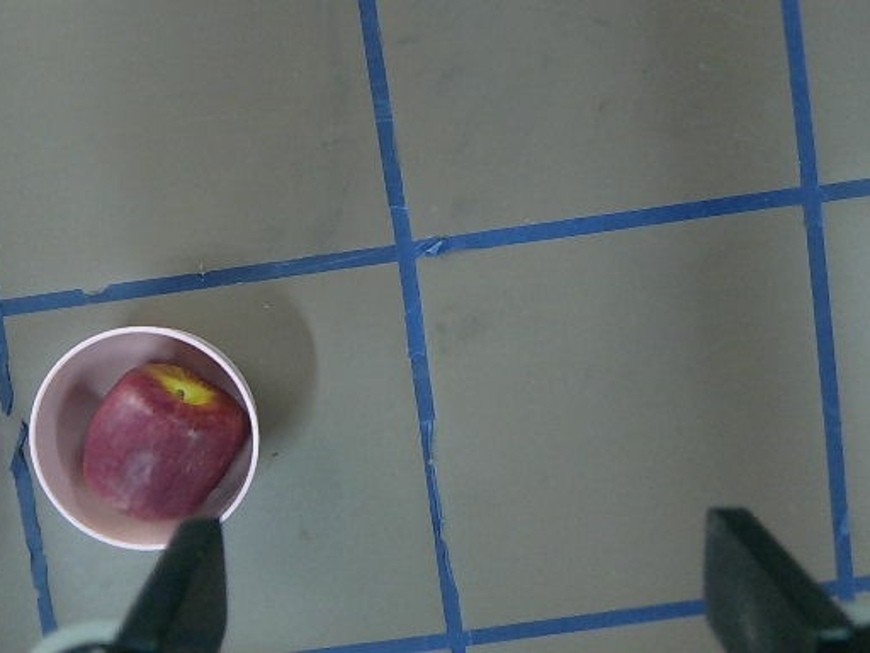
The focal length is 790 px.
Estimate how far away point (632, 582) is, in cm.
47.0
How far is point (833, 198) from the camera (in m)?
0.448
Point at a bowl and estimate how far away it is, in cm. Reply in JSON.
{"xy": [79, 381], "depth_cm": 42.8}
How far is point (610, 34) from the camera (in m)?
0.441
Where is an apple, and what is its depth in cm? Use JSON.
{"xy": [165, 436], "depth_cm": 40.3}
